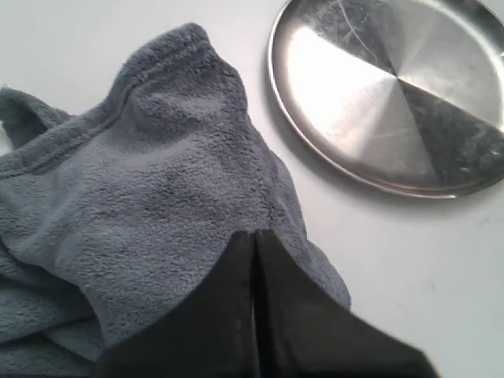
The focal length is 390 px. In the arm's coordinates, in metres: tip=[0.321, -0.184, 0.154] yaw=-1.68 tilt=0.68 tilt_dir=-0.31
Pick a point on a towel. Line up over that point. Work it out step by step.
Towel: pixel (158, 173)
Going straight down, the gripper lands at: (213, 287)
Offset right in the image ~ -0.037 m
Offset up in the image ~ 0.054 m
Image right, in the arm's axes = (cos(yaw), sin(yaw)) = (cos(-1.68), sin(-1.68)) = (-0.109, -0.994)
Image up, in the arm's axes = (-sin(yaw), cos(yaw)) = (0.994, -0.109)
Move = offset right * image right + offset up * image up = -0.037 * (-0.109, -0.994) + 0.054 * (0.994, -0.109) = (0.058, 0.031) m
Target = tip + move = (0.321, -0.184) + (0.058, 0.031) = (0.379, -0.153) m
Distance to move = sqrt(0.058**2 + 0.031**2) = 0.066 m
Lined up before the move (within 0.02 m)? 0.066 >= 0.02, so no
